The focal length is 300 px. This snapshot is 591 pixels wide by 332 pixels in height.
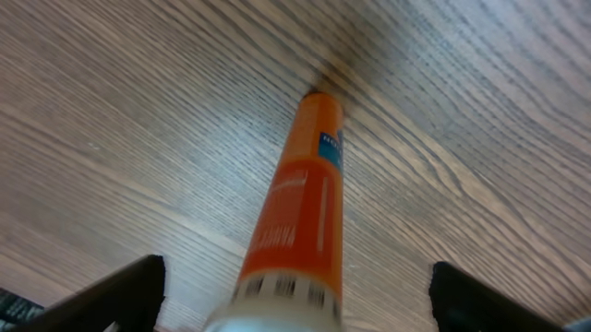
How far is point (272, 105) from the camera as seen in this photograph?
0.175 meters

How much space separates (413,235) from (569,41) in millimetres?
138

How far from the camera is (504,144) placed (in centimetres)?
16.8

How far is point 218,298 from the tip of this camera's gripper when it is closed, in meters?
0.226

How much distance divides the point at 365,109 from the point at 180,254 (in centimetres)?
20.0

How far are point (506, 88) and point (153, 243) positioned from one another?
276 millimetres

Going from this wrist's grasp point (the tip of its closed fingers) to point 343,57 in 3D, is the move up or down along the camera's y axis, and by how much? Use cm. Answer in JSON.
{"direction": "up", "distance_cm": 9.0}

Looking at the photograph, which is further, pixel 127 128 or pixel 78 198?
pixel 78 198

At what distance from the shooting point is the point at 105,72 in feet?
0.587

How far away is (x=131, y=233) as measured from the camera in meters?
0.255

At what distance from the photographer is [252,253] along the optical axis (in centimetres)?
8.2

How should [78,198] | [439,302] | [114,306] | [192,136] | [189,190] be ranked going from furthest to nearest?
1. [78,198]
2. [189,190]
3. [192,136]
4. [439,302]
5. [114,306]

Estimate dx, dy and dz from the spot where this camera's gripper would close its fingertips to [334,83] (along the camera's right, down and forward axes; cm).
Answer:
(2.2, -7.9, 6.8)

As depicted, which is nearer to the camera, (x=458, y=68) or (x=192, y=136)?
(x=458, y=68)

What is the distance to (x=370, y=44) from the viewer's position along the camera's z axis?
15.1 centimetres

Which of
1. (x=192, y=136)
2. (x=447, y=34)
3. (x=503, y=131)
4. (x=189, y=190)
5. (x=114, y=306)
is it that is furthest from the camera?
(x=189, y=190)

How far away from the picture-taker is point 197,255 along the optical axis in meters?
0.258

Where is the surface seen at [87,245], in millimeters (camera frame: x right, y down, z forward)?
(-193, 73, 273)

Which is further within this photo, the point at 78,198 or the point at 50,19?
the point at 78,198

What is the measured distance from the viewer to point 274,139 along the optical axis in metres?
0.187

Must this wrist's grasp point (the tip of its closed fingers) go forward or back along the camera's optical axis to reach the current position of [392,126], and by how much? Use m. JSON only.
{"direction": "forward", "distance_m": 0.077}

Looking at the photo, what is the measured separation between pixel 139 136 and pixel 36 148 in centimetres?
8.9

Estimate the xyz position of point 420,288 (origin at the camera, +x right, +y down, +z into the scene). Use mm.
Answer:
(100, 98, 241)

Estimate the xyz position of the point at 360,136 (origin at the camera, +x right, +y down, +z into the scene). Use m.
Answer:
(0.038, -0.018, 0.178)

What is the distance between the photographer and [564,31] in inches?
5.37

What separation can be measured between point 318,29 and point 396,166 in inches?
3.63

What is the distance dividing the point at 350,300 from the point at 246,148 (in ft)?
0.544
